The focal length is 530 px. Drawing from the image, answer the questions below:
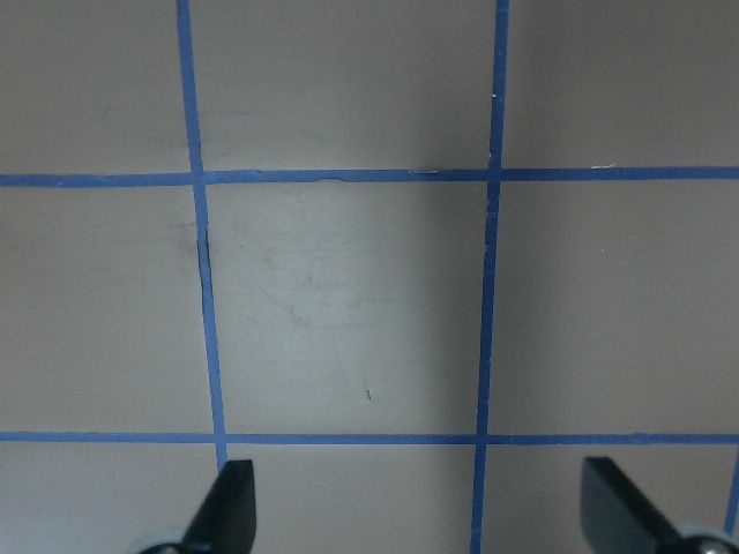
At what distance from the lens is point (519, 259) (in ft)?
1.463

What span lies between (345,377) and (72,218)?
0.878 feet

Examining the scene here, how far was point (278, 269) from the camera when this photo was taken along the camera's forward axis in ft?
1.484

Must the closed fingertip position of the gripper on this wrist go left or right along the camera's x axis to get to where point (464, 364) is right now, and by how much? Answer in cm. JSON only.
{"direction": "right", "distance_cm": 6.8}

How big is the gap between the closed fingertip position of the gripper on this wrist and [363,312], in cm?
30.2

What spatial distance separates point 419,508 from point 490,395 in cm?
13.3

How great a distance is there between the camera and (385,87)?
16.30 inches

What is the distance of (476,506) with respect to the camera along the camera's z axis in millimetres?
506

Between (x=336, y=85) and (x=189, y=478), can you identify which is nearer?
(x=336, y=85)

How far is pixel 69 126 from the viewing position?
0.426 meters

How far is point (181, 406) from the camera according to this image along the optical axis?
0.486 metres

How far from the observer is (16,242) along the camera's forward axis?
45.1 cm

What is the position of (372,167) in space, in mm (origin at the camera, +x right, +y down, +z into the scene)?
(-2, -87, 430)

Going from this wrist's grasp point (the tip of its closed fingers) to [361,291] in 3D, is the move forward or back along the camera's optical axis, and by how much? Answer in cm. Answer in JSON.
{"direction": "forward", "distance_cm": 29.5}

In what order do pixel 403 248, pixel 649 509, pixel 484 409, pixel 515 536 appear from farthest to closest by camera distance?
pixel 515 536, pixel 484 409, pixel 403 248, pixel 649 509

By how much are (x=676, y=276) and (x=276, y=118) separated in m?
0.354

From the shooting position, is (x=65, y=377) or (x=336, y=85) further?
(x=65, y=377)

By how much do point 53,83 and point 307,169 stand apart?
20.9cm

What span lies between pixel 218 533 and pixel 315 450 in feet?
1.302

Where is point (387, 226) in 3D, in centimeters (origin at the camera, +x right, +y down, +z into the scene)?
(1.1, -4.1, 44.1)

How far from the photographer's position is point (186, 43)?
0.409 m

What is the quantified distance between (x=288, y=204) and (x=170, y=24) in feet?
0.528

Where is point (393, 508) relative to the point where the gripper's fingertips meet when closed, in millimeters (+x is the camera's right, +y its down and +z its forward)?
(6, 163, 348)

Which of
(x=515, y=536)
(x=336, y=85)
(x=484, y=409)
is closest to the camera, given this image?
(x=336, y=85)

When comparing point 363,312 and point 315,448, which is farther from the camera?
point 315,448

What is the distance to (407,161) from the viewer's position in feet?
1.404

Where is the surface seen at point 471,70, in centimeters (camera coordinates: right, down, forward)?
(7.5, -15.8, 41.0)
